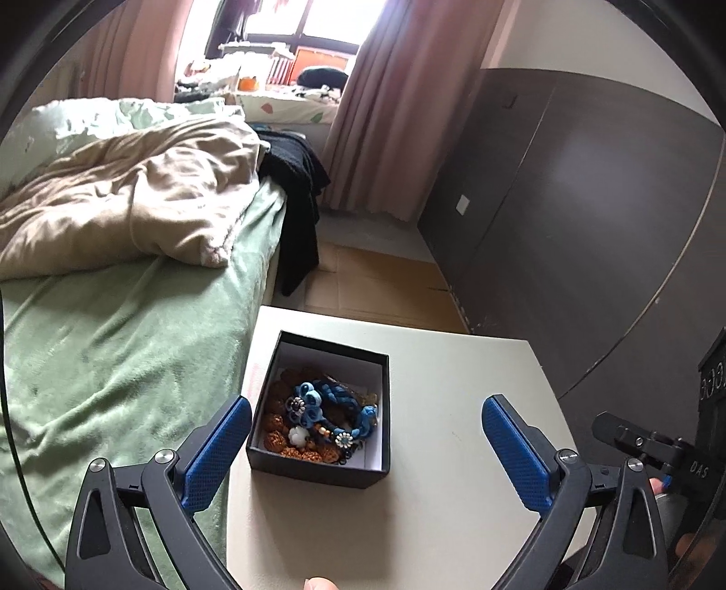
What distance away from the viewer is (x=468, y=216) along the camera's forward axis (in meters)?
1.211

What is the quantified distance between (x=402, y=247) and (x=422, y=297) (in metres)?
0.427

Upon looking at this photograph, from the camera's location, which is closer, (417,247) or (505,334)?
(505,334)

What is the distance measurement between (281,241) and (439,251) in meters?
0.927

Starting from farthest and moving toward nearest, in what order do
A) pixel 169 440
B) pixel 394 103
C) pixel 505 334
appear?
1. pixel 394 103
2. pixel 505 334
3. pixel 169 440

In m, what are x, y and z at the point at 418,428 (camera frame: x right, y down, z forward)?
(0.057, 0.120, 0.276)

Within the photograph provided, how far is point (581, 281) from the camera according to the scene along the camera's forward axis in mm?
625

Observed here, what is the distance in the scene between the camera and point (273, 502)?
18.2cm

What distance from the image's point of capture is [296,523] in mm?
176

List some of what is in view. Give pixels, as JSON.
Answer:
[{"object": "bed", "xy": [114, 341]}]

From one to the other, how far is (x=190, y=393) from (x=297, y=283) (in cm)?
84.2

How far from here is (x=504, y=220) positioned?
0.972m

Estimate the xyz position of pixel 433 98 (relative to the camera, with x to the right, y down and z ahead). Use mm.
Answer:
(361, -1149, 1115)

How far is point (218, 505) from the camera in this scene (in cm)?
16.6

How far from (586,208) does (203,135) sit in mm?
1059

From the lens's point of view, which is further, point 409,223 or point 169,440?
point 409,223

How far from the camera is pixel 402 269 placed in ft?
4.404

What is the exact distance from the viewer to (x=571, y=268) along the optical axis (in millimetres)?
660
